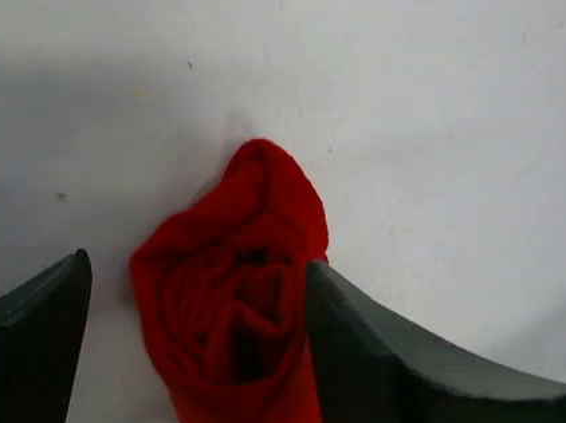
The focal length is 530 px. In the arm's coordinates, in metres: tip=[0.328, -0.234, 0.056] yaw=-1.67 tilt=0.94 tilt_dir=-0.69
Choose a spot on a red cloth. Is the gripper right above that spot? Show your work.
Red cloth: pixel (217, 276)
Spot straight below the gripper: (125, 242)
Offset right in the image ≈ 0.024 m
Offset up in the image ≈ -0.011 m
Image right, in the arm's axes = (cos(yaw), sin(yaw)) = (cos(-1.67), sin(-1.67)) = (-0.099, -0.995)
Image up, in the arm's axes = (-sin(yaw), cos(yaw)) = (0.995, -0.099)
Move = offset right · image right + offset up · image up = 0.024 · (-0.099, -0.995) + (-0.011) · (0.995, -0.099) = (-0.013, -0.023) m
Target = tip + move = (0.328, -0.234) + (-0.013, -0.023) = (0.315, -0.257) m
Length of the move = √((-0.013)² + (-0.023)²) = 0.026 m
Lined up (within 0.02 m)? 0.026 ≥ 0.02, so no
